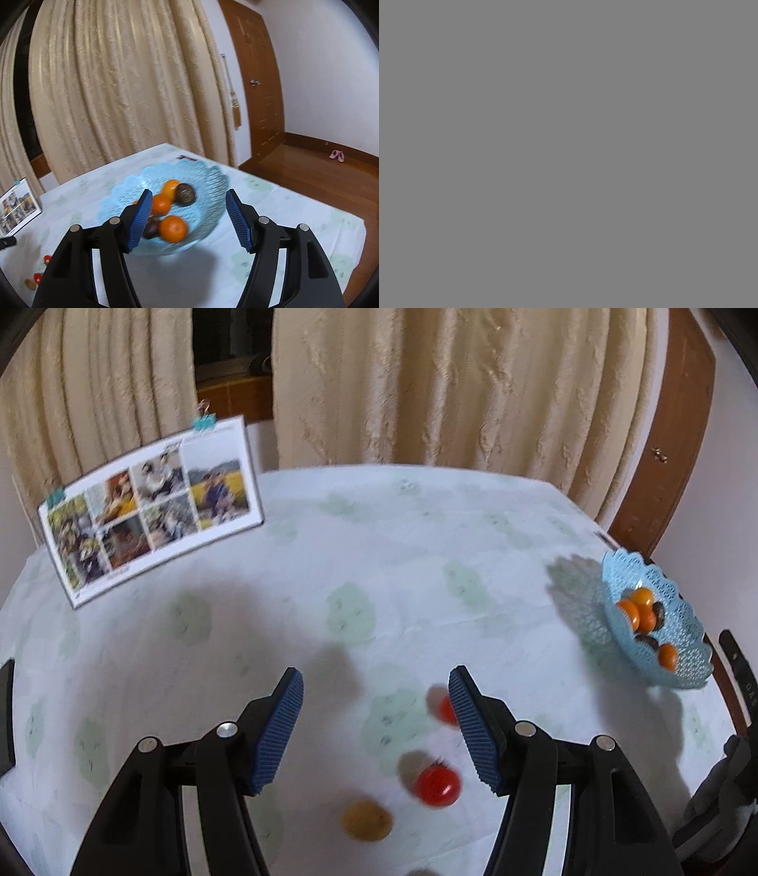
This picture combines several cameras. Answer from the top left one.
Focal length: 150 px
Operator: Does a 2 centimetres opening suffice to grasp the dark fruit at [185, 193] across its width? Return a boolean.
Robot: False
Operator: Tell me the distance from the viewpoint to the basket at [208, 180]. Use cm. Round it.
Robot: 25 centimetres
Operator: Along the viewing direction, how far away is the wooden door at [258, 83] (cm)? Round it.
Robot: 128 centimetres
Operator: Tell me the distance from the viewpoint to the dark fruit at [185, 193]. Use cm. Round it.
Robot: 24 centimetres
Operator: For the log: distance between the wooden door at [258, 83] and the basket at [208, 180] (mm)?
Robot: 1490 millimetres
